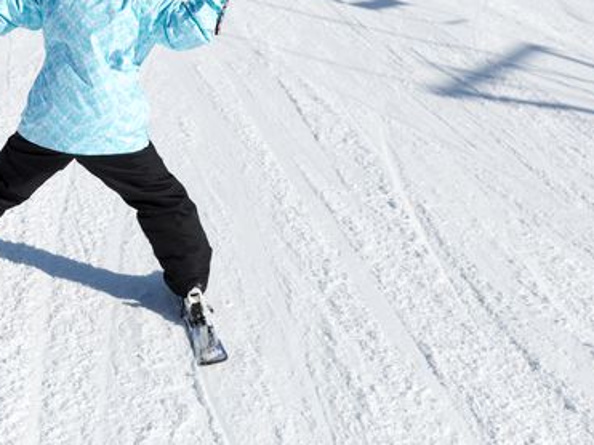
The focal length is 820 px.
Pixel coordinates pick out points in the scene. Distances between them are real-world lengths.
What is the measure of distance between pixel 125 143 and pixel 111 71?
0.23 m

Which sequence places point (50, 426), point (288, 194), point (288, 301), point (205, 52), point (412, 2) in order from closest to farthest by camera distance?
point (50, 426)
point (288, 301)
point (288, 194)
point (205, 52)
point (412, 2)

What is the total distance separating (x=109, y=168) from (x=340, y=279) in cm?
105

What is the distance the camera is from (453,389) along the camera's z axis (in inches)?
108

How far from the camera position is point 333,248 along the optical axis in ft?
11.6

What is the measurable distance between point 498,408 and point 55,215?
2.02 metres

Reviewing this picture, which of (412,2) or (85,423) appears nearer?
(85,423)

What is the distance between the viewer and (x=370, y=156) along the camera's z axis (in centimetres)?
445

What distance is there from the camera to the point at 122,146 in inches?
106

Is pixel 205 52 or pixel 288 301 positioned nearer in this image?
pixel 288 301

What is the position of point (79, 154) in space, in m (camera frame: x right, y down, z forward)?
(-0.69, -0.22, 2.68)

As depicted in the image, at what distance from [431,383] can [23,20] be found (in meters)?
1.79

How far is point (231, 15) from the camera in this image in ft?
21.5

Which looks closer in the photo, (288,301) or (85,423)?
(85,423)

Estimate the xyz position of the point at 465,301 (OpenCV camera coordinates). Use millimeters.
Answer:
(672, 314, 3250)

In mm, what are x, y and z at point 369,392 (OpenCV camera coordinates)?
(239, 555, 2702)

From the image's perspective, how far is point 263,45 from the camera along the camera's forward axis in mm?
6017

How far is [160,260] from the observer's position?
115 inches

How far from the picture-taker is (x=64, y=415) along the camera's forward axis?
98.2 inches

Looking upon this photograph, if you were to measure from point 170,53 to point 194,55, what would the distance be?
16 centimetres

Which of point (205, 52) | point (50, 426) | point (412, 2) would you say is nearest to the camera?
point (50, 426)

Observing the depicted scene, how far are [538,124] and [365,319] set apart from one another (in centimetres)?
259

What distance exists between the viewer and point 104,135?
2.66m
